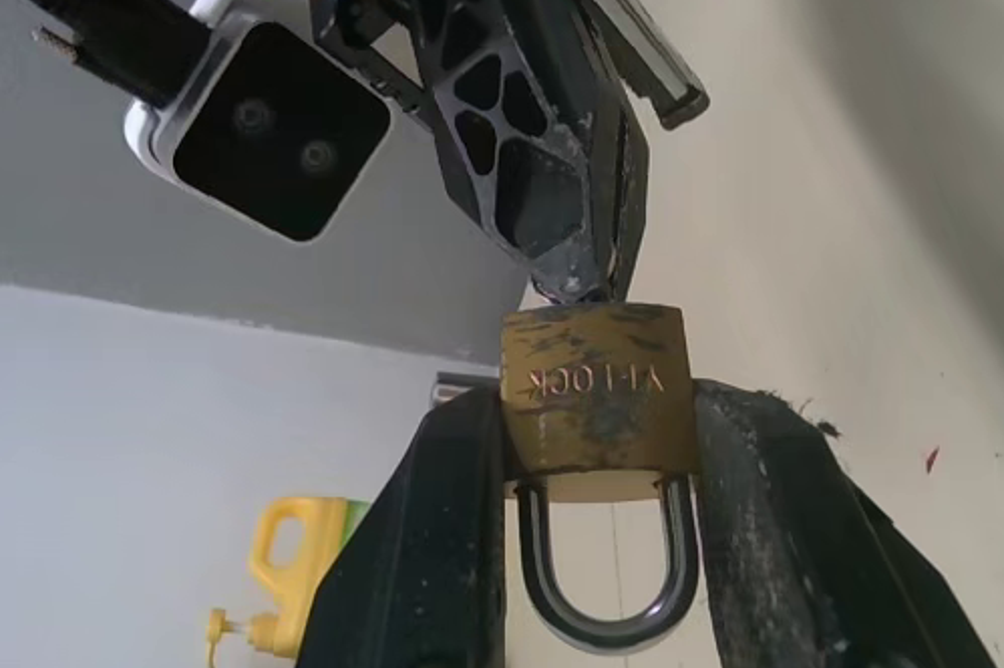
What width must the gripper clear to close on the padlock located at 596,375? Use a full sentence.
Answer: The real width of the padlock located at 596,375 is roughly 2.1 cm.
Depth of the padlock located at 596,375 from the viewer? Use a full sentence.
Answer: The estimated depth of the padlock located at 596,375 from the camera is 9.6 cm.
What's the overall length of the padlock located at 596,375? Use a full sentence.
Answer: At its longest, the padlock located at 596,375 measures roughly 4.3 cm.
